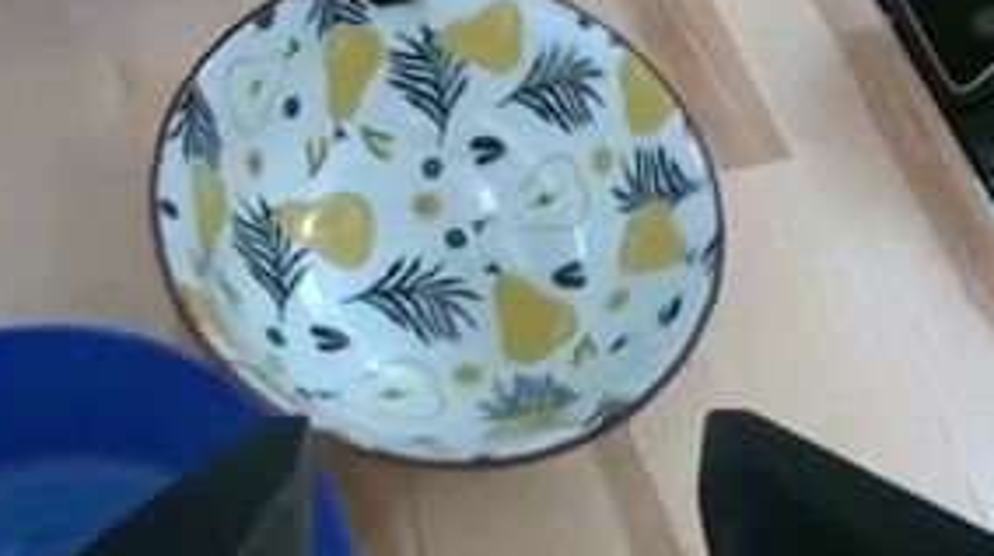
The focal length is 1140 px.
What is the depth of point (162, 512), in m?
0.08
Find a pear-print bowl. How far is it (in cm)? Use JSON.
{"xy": [432, 187], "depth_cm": 28.2}
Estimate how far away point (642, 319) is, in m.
0.25
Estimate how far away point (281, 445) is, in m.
0.10
